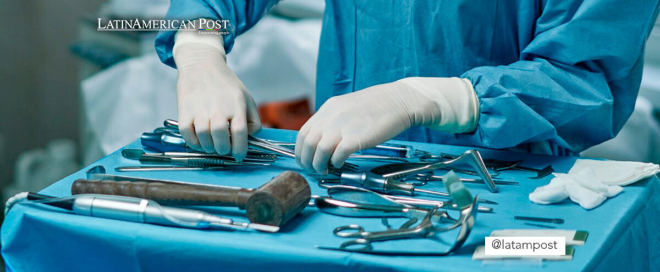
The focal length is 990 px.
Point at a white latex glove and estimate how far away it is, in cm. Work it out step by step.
Location: (384, 117)
Edges: (296, 143), (474, 92)
Apparent size = √((474 − 296)² + (143 − 92)²) = 185 px
True size ≈ 22.5 cm
Depth = focal length × true size ÷ apparent size = 990 × 22.5 ÷ 185 = 120.4 cm
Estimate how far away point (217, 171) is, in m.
1.206
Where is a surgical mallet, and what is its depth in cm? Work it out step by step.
Location: (251, 200)
Edges: (71, 187), (309, 200)
Apparent size = √((309 − 71)² + (200 − 187)²) = 238 px
True size ≈ 25.2 cm
Depth = focal length × true size ÷ apparent size = 990 × 25.2 ÷ 238 = 104.8 cm
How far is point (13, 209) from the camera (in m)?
1.079
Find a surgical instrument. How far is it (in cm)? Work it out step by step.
Location: (142, 212)
Edges: (26, 196), (277, 230)
Apparent size = √((277 − 26)² + (230 − 196)²) = 253 px
True size ≈ 26.7 cm
Depth = focal length × true size ÷ apparent size = 990 × 26.7 ÷ 253 = 104.5 cm
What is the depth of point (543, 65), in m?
1.224
